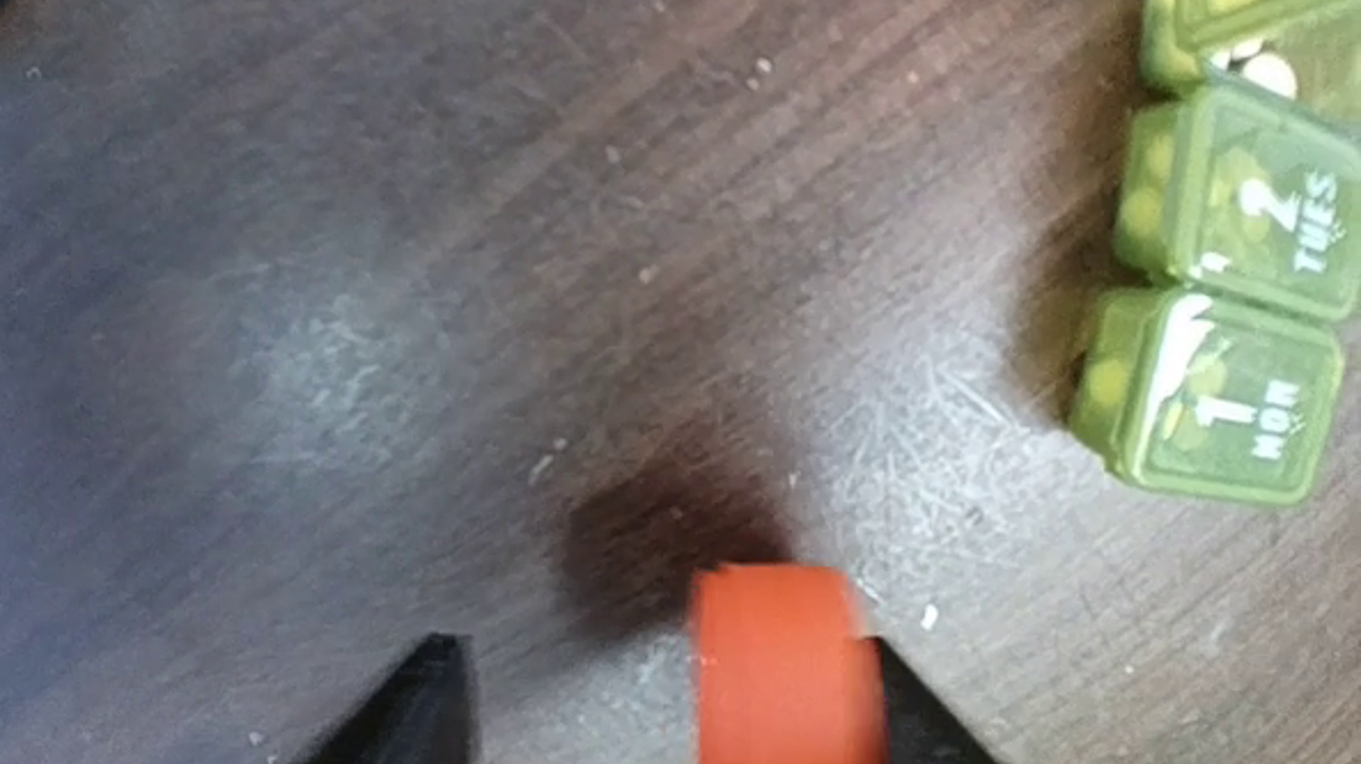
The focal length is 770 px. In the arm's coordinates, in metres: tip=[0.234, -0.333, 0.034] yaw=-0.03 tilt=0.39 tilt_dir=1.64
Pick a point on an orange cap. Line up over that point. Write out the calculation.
Orange cap: pixel (792, 723)
Where the gripper would land: (661, 600)
Error right in the image ~ 0.016 m
Error up in the image ~ 0.002 m
Image right, in the arm's axes = (cos(yaw), sin(yaw)) = (cos(-0.03), sin(-0.03)) = (1.000, -0.030)
Image up, in the arm's axes = (-sin(yaw), cos(yaw)) = (0.030, 1.000)
Move = error right * image right + error up * image up = 0.016 * (1.000, -0.030) + 0.002 * (0.030, 1.000) = (0.016, 0.002) m
Target = tip + move = (0.234, -0.333) + (0.016, 0.002) = (0.250, -0.331) m
Distance to move = sqrt(0.016**2 + 0.002**2) = 0.016 m
Lined up before moving (within 0.02 m)? 0.016 < 0.02, so yes
